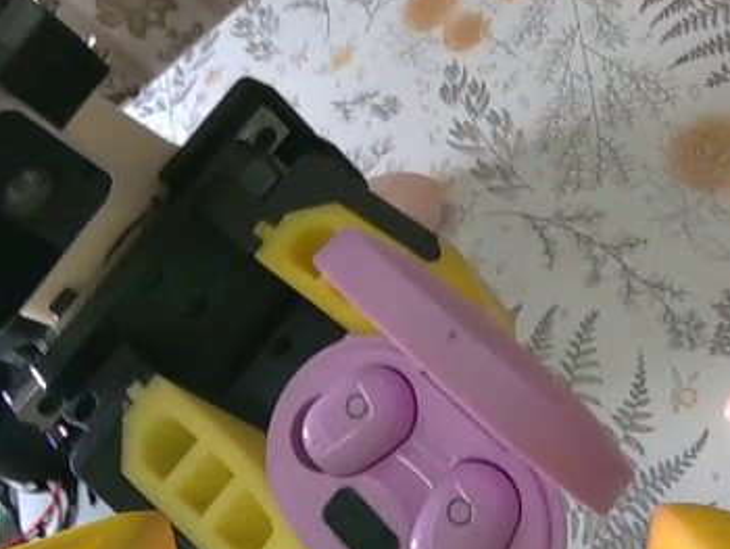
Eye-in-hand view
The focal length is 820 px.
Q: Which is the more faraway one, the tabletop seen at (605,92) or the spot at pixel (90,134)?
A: the tabletop seen at (605,92)
